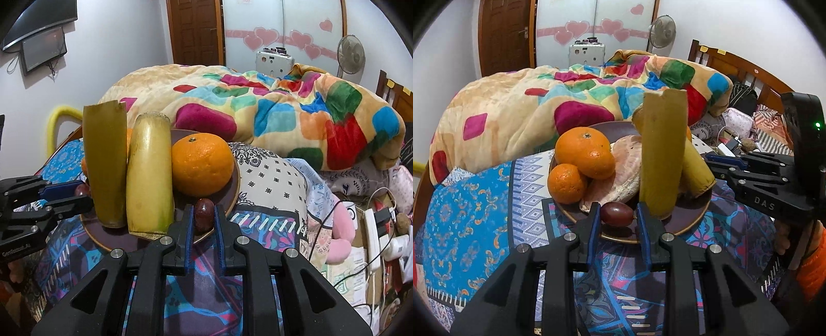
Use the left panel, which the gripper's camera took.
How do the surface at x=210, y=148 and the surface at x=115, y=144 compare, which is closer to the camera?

The surface at x=115, y=144.

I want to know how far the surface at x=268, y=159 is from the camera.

195 mm.

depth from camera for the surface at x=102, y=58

1059 mm.

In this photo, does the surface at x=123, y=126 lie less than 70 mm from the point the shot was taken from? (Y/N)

N.

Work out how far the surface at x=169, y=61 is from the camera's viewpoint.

2235 mm.

